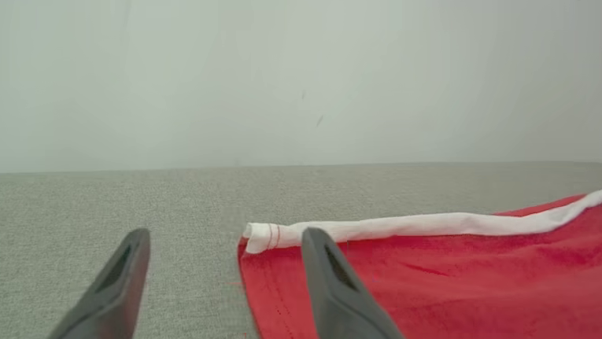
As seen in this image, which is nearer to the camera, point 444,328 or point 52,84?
point 444,328

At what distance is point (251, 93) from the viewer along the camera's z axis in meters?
0.519

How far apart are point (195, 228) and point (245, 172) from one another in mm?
125

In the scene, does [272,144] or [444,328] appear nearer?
[444,328]

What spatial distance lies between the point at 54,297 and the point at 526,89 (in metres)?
0.721

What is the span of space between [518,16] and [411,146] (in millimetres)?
227

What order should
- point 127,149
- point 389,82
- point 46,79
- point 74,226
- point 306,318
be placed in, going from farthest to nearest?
point 389,82, point 127,149, point 46,79, point 74,226, point 306,318

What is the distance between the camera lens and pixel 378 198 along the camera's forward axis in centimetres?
36.5

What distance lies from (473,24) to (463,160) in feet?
0.708

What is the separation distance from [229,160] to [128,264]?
47.1 centimetres

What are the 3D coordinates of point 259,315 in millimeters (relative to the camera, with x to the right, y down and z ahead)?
(-21, 76, 195)

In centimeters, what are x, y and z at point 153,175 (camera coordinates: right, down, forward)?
(-13.5, 0.4, 33.8)

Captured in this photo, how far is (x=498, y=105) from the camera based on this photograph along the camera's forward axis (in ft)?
2.230

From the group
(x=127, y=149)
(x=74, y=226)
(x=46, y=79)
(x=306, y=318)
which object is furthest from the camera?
(x=127, y=149)

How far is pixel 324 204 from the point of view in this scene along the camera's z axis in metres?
0.334

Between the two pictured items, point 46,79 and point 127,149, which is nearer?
point 46,79

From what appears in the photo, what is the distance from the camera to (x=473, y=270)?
0.825ft

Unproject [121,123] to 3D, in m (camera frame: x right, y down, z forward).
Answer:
(-0.229, -0.061, 0.468)

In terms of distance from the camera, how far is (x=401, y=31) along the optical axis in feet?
1.852

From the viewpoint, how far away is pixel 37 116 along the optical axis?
42.3 centimetres

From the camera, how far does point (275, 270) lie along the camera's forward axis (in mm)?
231

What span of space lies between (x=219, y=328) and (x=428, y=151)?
0.551 metres

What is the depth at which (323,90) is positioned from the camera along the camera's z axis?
21.94 inches
